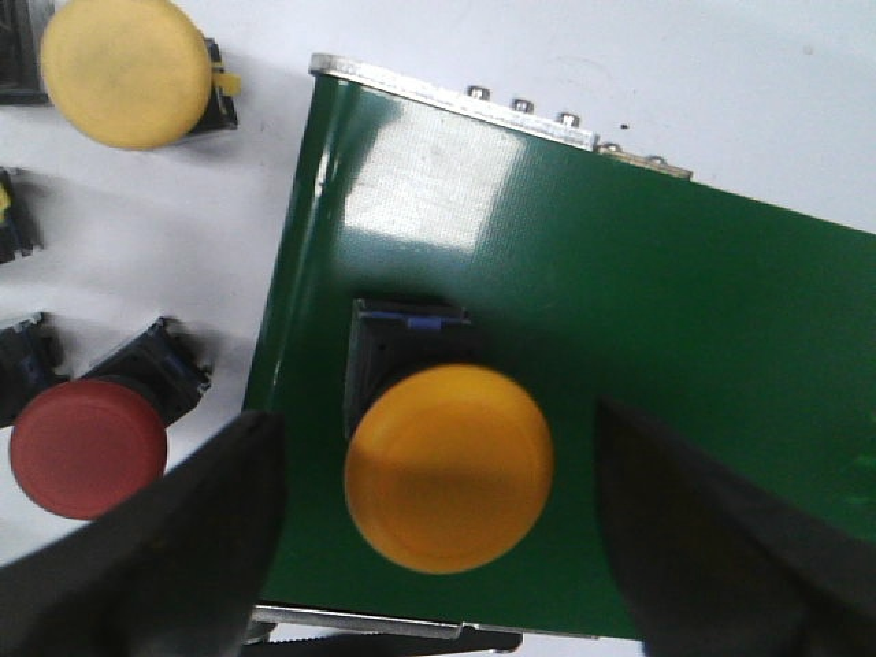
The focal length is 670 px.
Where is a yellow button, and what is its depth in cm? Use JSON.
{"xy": [448, 475], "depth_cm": 12.2}
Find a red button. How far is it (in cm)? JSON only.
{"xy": [89, 441], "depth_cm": 17.6}
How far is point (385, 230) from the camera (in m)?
0.187
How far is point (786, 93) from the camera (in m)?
0.279
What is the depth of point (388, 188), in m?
0.185
